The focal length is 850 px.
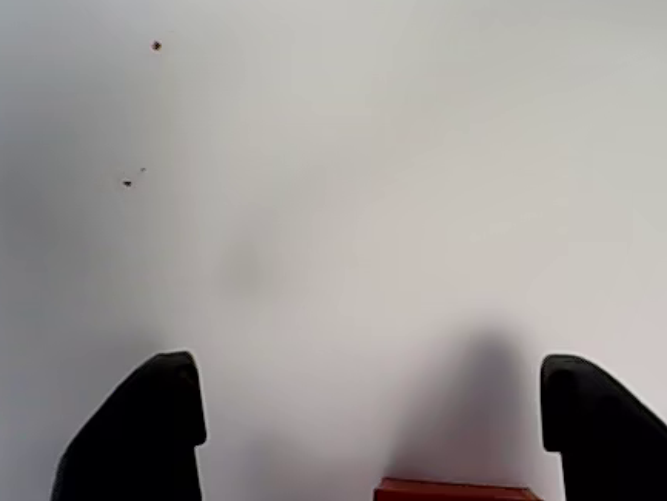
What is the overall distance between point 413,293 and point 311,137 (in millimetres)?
30

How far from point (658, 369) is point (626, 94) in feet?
0.154

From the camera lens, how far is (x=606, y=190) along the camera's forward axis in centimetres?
13.2

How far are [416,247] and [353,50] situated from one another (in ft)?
0.114

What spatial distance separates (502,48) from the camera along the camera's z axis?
0.452 ft

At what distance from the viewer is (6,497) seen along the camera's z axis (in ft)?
0.415

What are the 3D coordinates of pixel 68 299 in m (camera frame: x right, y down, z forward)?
(-0.044, 0.008, 0.133)

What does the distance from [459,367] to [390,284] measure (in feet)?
0.055

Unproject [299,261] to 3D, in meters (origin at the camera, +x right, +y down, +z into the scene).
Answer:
(-0.005, 0.002, 0.133)

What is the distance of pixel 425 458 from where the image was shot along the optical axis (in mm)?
124

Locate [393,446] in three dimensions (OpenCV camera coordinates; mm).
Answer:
(9, 30, 125)

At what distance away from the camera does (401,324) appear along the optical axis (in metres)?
0.130

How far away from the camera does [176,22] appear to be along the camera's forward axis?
138 millimetres

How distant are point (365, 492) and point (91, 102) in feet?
0.256

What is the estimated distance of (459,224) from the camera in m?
0.133

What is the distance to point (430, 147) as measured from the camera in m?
0.135

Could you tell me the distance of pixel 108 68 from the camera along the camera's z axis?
0.137 m

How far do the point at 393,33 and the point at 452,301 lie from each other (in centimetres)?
4.6
